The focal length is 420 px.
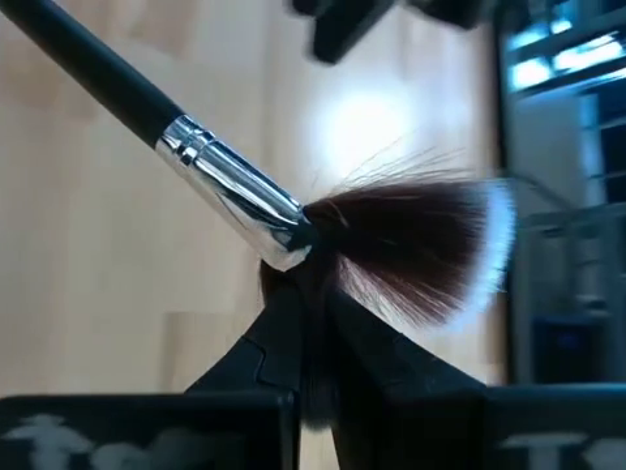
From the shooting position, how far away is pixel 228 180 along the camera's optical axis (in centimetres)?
10.2

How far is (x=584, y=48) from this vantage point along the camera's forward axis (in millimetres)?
3089

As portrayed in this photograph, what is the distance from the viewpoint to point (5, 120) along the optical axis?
0.510 feet

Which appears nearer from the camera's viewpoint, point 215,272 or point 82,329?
point 82,329

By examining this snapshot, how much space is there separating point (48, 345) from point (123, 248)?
50 mm

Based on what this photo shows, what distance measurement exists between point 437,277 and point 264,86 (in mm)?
195

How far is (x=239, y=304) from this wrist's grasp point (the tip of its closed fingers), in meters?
0.128

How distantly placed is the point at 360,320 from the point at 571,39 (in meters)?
3.520

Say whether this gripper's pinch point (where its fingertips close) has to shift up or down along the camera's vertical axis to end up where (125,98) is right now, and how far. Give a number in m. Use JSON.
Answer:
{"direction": "up", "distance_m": 0.052}

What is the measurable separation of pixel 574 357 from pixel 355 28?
2.641 metres

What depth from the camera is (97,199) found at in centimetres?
17.9

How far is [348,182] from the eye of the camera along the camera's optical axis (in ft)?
1.015

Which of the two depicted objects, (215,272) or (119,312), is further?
(215,272)

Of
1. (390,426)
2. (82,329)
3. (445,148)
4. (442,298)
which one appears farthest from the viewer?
(445,148)

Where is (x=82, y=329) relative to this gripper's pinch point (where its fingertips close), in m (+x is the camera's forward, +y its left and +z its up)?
(0.059, 0.097, -0.022)

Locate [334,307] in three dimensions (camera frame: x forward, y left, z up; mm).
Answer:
(90, -4, -15)

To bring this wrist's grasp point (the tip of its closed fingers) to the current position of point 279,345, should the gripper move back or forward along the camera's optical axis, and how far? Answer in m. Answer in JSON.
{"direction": "back", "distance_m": 0.039}

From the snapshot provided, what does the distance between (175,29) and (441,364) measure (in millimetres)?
215

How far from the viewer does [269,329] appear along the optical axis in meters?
0.076

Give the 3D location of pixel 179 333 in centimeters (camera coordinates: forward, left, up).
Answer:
(20.1, 6.5, -4.8)

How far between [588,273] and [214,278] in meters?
3.199

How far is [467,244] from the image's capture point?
0.099 meters

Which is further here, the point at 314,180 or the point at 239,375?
the point at 314,180

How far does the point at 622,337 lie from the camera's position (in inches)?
94.06

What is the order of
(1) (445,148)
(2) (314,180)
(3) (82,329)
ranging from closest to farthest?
1. (3) (82,329)
2. (2) (314,180)
3. (1) (445,148)

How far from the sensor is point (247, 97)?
0.809 feet

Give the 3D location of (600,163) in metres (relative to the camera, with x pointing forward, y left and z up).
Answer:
(4.002, -2.563, 0.637)
